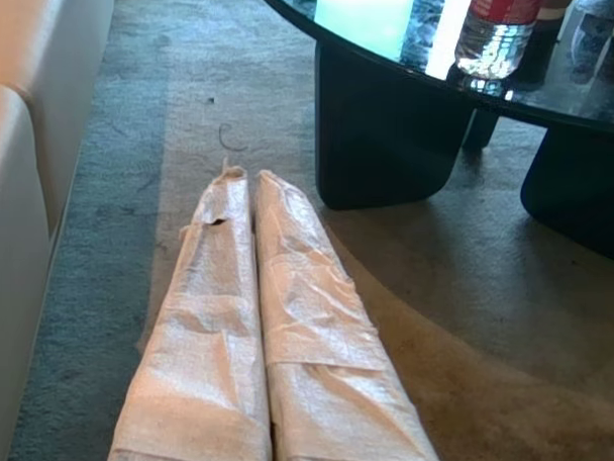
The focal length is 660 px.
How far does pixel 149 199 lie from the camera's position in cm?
119.8

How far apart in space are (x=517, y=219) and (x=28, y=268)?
2.976ft

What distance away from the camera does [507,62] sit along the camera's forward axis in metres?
0.72

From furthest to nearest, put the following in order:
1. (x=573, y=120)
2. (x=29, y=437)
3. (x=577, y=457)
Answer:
(x=577, y=457) > (x=29, y=437) > (x=573, y=120)

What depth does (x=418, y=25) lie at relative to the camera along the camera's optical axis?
82.0cm

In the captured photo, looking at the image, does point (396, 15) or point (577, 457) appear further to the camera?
point (577, 457)

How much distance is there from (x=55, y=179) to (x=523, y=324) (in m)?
0.74

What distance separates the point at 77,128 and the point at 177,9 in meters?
0.97

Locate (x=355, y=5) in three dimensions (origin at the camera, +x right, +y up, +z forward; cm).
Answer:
(5.7, 28.3, 84.6)

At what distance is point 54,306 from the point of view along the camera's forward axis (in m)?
0.98

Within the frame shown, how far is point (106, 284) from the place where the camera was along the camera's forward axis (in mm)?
1033

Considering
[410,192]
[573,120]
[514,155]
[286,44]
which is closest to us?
[573,120]

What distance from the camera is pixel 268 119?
56.53 inches

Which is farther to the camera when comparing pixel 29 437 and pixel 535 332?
pixel 535 332

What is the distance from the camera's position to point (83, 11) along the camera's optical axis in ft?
3.21

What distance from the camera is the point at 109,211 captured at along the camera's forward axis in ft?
3.81

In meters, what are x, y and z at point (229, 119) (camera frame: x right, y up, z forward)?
(-0.173, 0.240, 1.422)

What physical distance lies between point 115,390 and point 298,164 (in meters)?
0.61

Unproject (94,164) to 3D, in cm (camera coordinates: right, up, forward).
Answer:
(-42.5, 13.1, 125.2)

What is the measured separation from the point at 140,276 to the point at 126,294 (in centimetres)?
4.5

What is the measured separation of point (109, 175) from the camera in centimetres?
124.0

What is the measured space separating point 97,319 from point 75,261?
13.9 cm
